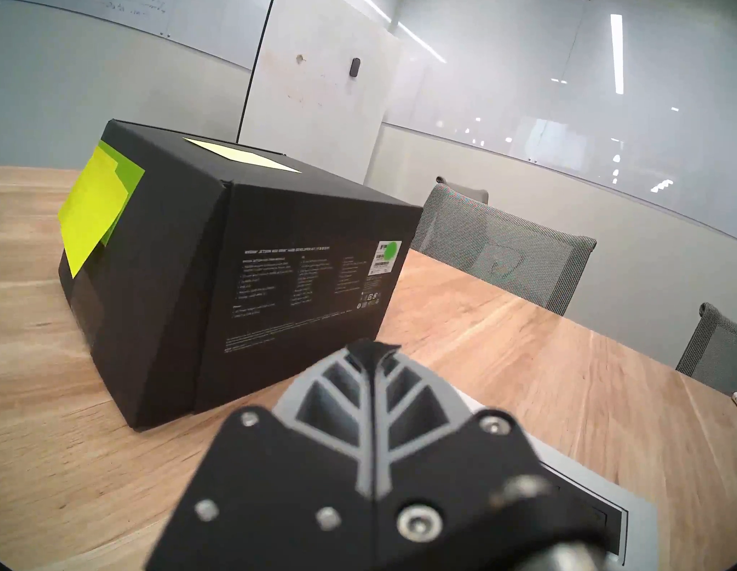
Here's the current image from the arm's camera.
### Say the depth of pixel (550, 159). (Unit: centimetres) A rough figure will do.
215 centimetres

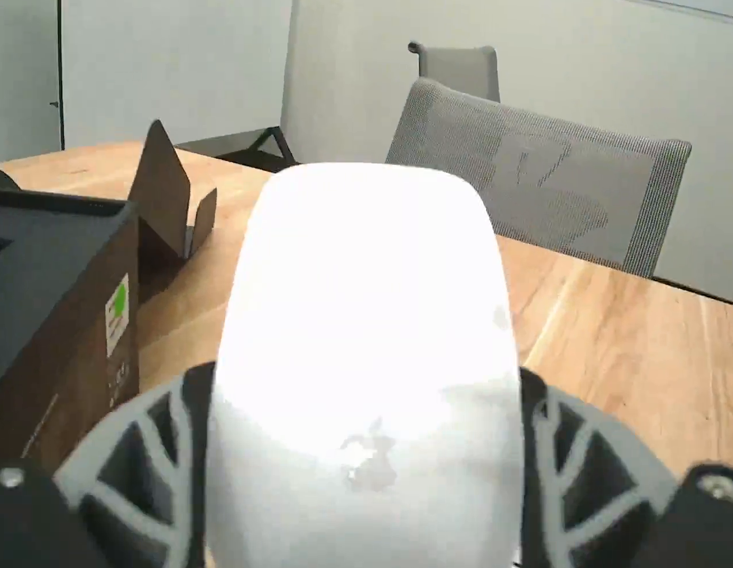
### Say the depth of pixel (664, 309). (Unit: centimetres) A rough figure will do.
66 centimetres

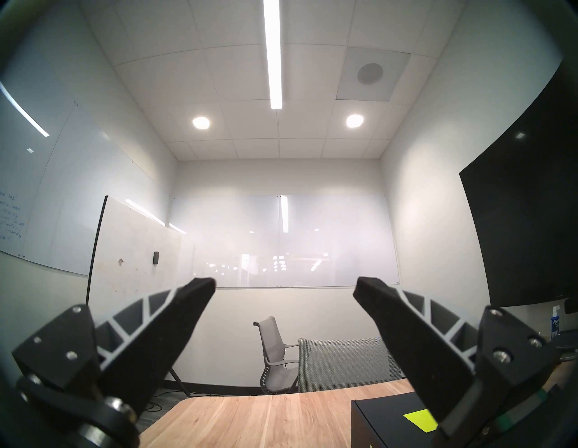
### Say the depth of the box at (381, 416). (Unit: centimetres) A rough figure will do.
30 centimetres

